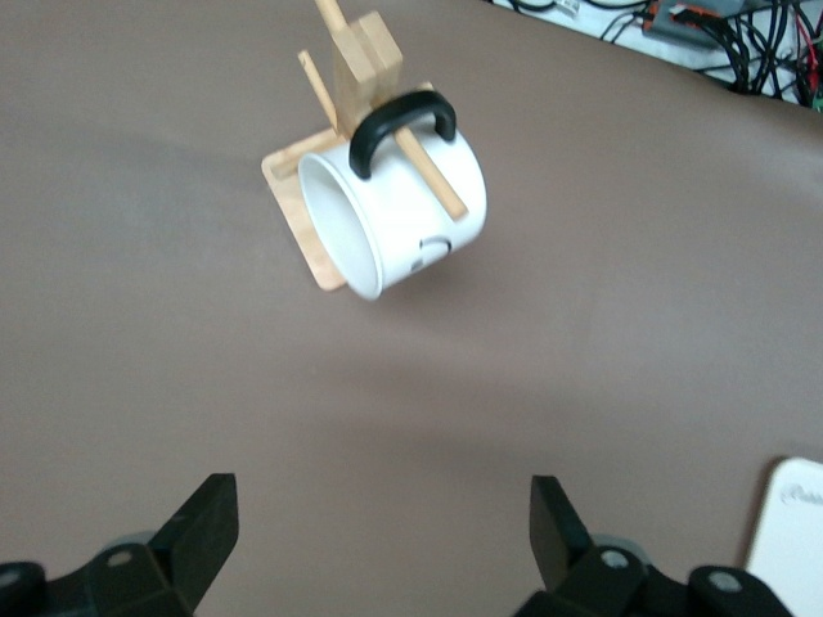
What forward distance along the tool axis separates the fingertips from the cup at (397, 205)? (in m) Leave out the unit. 0.129
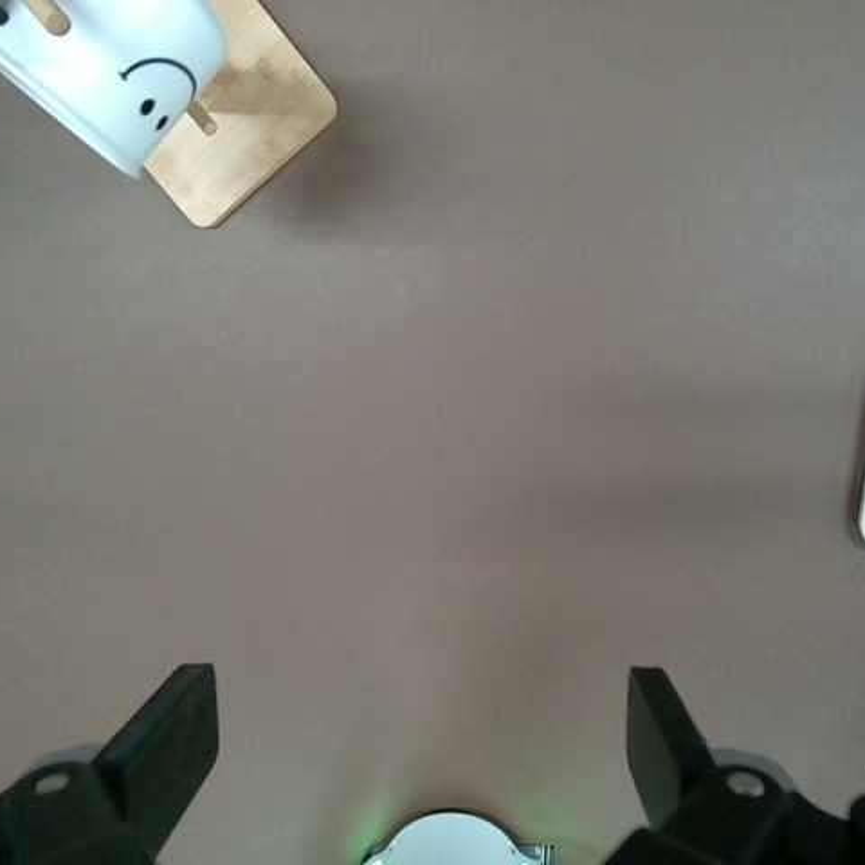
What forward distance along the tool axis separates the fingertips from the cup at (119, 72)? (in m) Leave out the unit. 0.181
